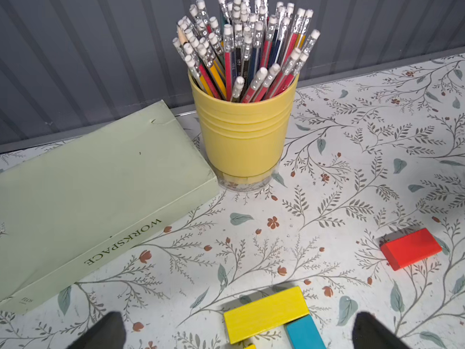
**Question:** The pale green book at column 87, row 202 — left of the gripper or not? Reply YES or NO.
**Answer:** YES

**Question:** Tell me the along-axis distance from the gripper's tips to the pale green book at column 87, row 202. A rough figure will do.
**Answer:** That'd be 20 centimeters.

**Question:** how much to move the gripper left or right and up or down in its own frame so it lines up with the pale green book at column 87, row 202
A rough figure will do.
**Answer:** It's 19 centimeters to the left and 7 centimeters down in the gripper's frame.

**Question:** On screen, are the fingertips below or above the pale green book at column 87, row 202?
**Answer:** The fingertips appear below the pale green book at column 87, row 202 in the 2D image.

